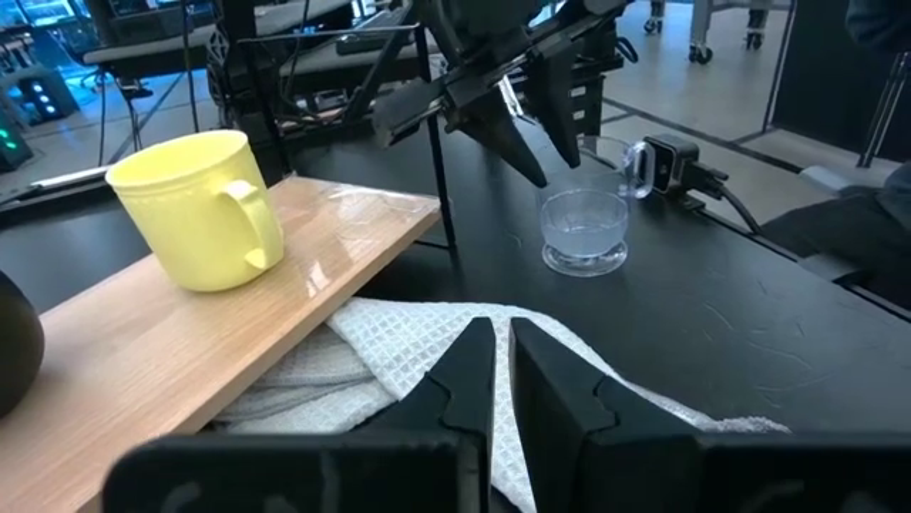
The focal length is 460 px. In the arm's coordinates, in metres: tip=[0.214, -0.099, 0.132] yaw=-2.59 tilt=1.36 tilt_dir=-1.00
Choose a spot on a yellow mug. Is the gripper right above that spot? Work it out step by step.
Yellow mug: pixel (188, 185)
Where the gripper would land: below the picture
Gap right in the picture ≈ -0.165 m
Gap up in the picture ≈ 0.160 m
Picture right, in the arm's axes = (cos(yaw), sin(yaw)) = (cos(-2.59), sin(-2.59)) = (-0.852, -0.524)
Picture up, in the arm's axes = (-sin(yaw), cos(yaw)) = (0.524, -0.852)
Move = gap right × picture right + gap up × picture up = -0.165 × (-0.852, -0.524) + 0.160 × (0.524, -0.852) = (0.224, -0.050) m
Goal = tip + move = (0.214, -0.099) + (0.224, -0.050) = (0.438, -0.149) m
Distance to move = √(0.224² + (-0.050)²) = 0.230 m
Lined up (within 0.02 m)? 0.230 ≥ 0.02, so no
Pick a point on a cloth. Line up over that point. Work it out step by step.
Cloth: pixel (400, 335)
Where the gripper would land: below the picture
Gap right in the picture ≈ -0.061 m
Gap up in the picture ≈ 0.136 m
Picture right, in the arm's axes = (cos(yaw), sin(yaw)) = (cos(-2.59), sin(-2.59)) = (-0.852, -0.524)
Picture up, in the arm's axes = (-sin(yaw), cos(yaw)) = (0.524, -0.852)
Move = gap right × picture right + gap up × picture up = -0.061 × (-0.852, -0.524) + 0.136 × (0.524, -0.852) = (0.123, -0.084) m
Goal = tip + move = (0.214, -0.099) + (0.123, -0.084) = (0.337, -0.183) m
Distance to move = √(0.123² + (-0.084)²) = 0.149 m
Lined up before the move (within 0.02 m)? 0.149 ≥ 0.02, so no
